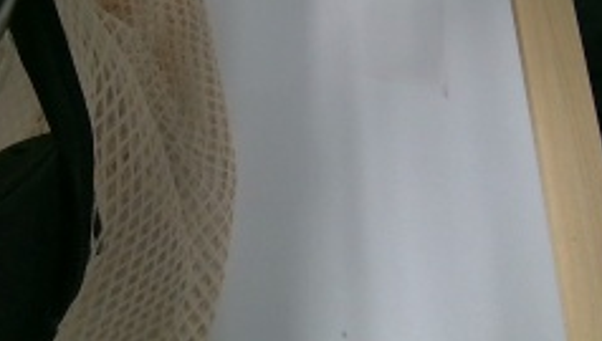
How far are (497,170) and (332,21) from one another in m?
0.10

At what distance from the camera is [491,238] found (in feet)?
0.74

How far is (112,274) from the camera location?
0.627ft

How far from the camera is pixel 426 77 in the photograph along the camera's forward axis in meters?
0.25

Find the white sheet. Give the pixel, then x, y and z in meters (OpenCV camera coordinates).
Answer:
(388,122), at (0.039, -0.021, 0.241)

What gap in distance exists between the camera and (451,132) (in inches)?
9.39

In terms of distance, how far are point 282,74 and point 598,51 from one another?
0.21m

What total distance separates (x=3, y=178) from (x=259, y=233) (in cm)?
16.1

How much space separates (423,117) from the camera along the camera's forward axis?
241mm

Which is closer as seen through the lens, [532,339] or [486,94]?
[532,339]

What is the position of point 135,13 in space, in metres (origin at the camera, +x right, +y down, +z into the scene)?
(-0.073, -0.070, 0.240)

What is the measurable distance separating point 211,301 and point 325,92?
10.1 cm

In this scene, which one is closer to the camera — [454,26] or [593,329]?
[593,329]

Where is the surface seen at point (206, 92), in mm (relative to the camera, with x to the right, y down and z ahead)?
(-41, -35, 239)

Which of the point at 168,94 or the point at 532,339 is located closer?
the point at 532,339

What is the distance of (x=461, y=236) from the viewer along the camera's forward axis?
22.5 cm

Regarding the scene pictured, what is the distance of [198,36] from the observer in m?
0.25

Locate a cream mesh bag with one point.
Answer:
(160, 185)

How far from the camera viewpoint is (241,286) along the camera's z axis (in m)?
0.22
